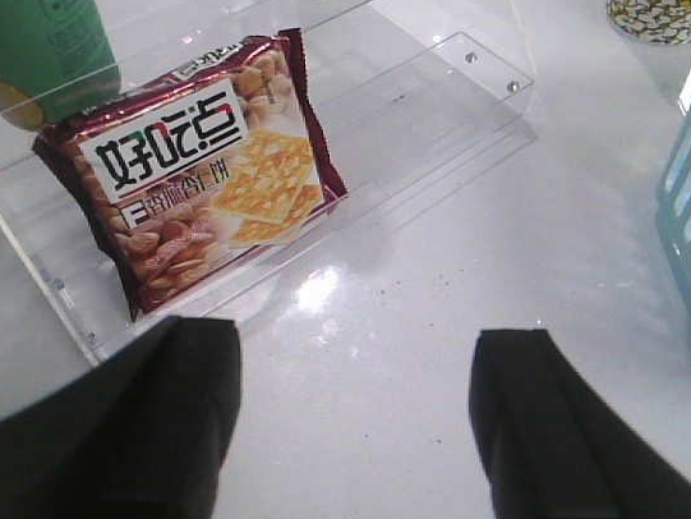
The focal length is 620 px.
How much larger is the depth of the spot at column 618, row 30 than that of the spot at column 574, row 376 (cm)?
About 43.3 cm

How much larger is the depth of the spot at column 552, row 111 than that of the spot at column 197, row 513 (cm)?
About 39.3 cm

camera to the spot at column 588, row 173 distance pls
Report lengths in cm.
About 44.1 cm

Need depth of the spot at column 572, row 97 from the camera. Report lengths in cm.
About 48.6 cm

